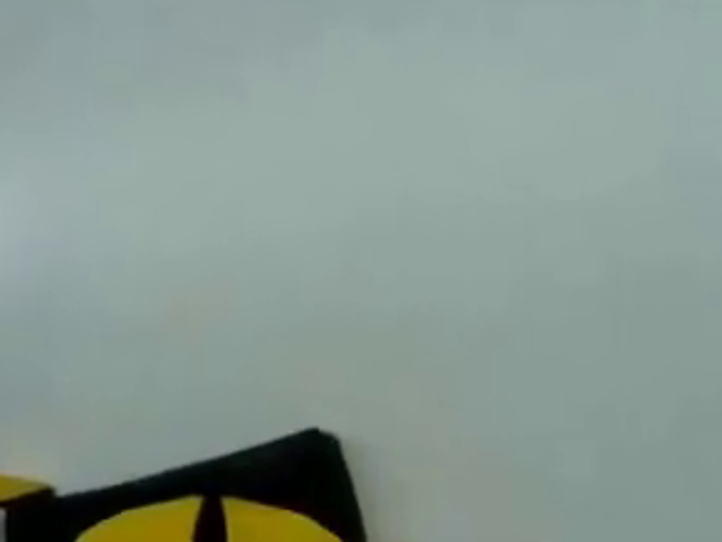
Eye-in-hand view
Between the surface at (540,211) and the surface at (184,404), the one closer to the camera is the surface at (540,211).
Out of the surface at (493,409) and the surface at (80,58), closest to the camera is the surface at (493,409).
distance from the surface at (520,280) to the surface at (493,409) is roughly 3.2cm
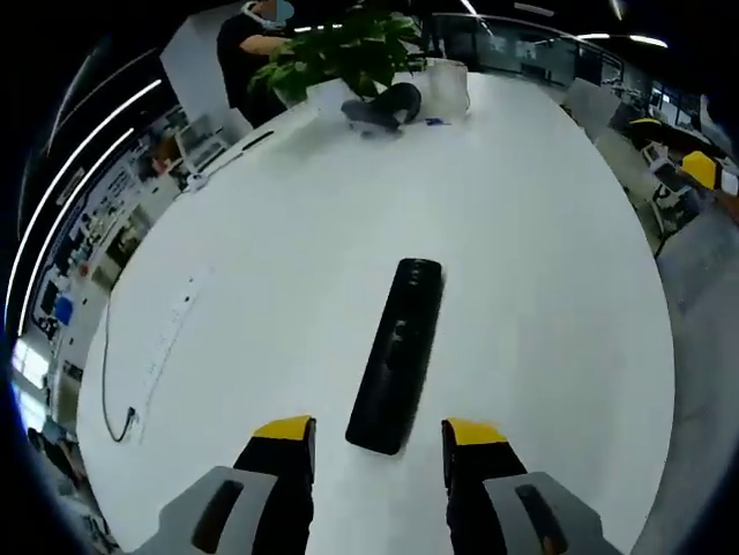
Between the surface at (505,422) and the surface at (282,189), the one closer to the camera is the surface at (505,422).
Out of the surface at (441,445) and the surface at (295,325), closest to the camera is the surface at (441,445).
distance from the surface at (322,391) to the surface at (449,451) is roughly 12.2cm
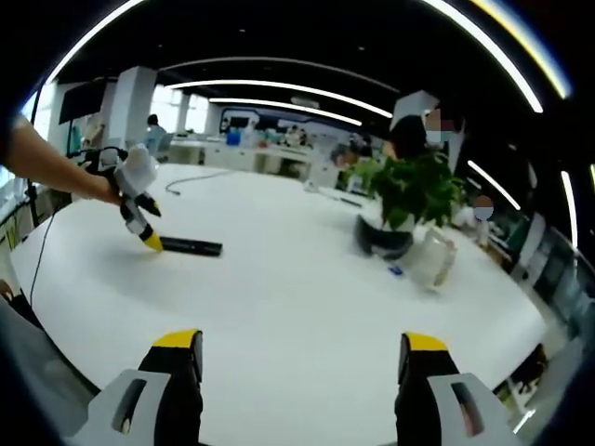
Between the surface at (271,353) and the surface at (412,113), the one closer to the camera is the surface at (271,353).
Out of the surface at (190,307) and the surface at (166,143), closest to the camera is the surface at (190,307).
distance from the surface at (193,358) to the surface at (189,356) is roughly 0.4cm
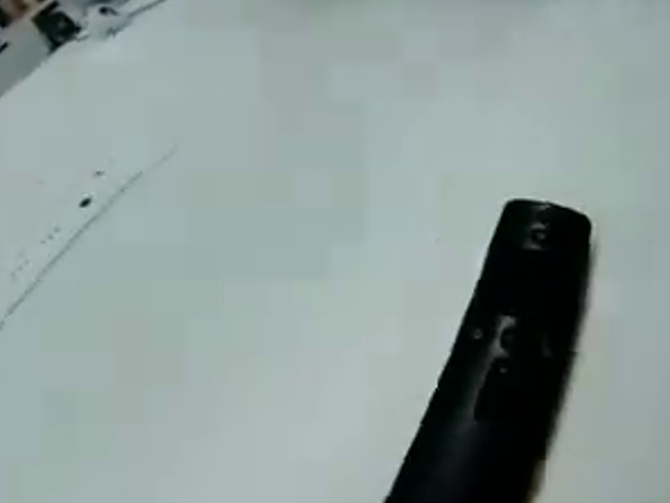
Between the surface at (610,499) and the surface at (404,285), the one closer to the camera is the surface at (610,499).
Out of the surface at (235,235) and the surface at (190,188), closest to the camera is the surface at (235,235).
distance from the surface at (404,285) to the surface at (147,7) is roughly 73.3cm
